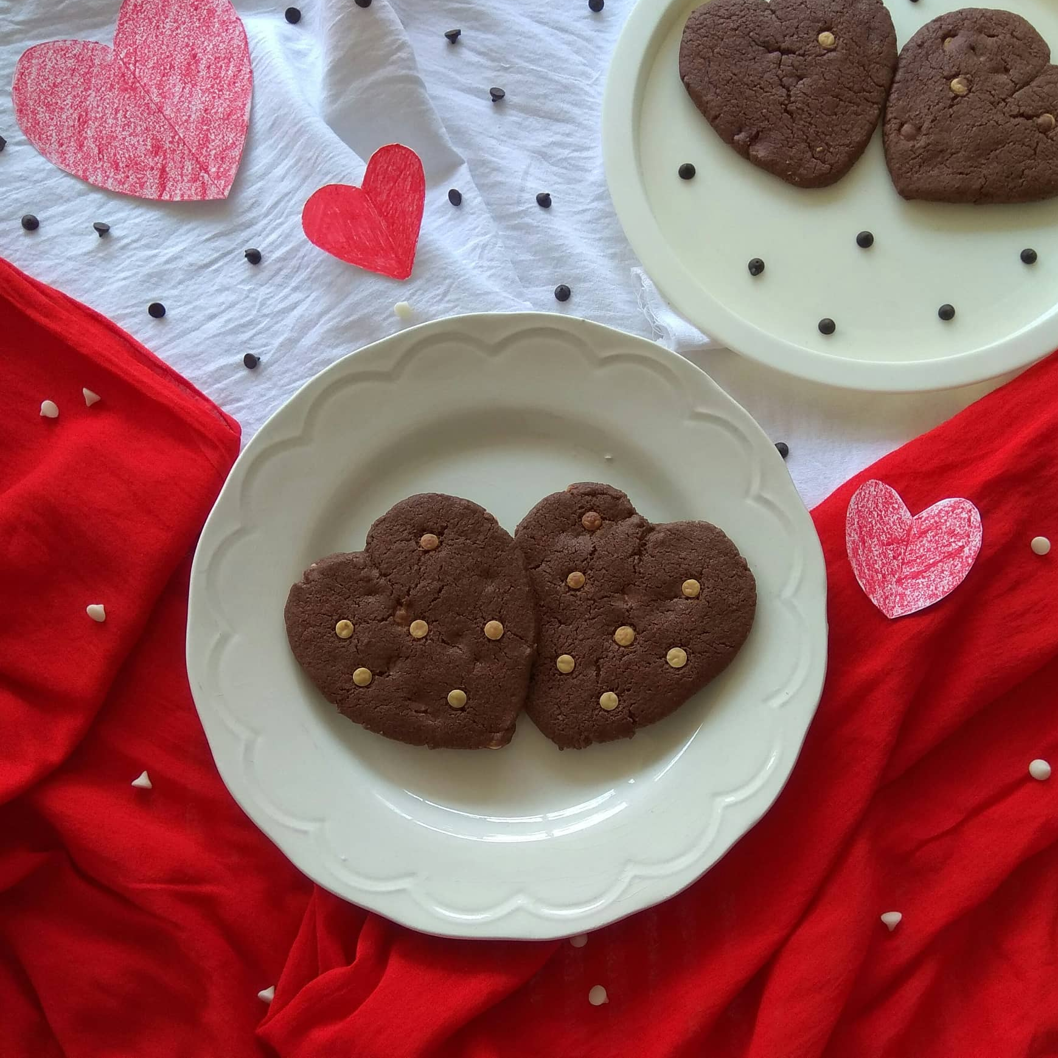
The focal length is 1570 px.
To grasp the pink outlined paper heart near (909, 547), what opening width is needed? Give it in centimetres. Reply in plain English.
Roughly 4.9 cm.
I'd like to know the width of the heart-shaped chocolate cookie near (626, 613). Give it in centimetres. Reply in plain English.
I'd estimate 8.1 cm.
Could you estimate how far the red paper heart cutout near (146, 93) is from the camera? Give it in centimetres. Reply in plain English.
Maybe 60.6 cm.
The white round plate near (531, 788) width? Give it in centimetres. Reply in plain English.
The white round plate near (531, 788): about 22.9 cm.
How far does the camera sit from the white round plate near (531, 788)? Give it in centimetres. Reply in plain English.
It's 57.8 cm away.
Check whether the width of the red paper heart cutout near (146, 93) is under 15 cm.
Yes.
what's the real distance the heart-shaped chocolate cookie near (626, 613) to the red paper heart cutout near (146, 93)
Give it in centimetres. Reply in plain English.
The distance is about 27.3 cm.
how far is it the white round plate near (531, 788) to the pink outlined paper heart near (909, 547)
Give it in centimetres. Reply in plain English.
approx 16.7 cm
